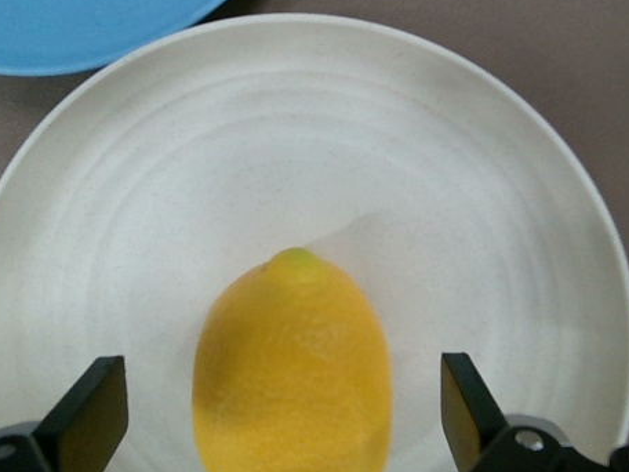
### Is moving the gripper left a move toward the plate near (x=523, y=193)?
no

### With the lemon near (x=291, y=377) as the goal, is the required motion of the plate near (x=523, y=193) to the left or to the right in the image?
left

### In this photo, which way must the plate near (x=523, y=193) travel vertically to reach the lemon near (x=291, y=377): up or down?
down

